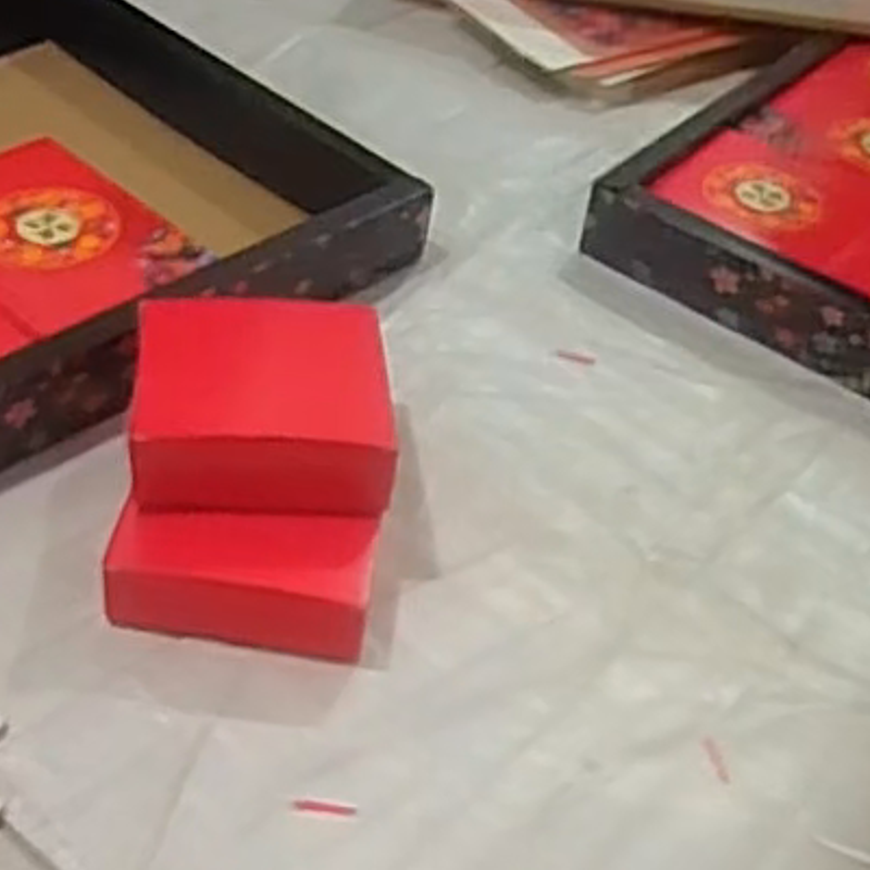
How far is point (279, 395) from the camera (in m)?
0.66
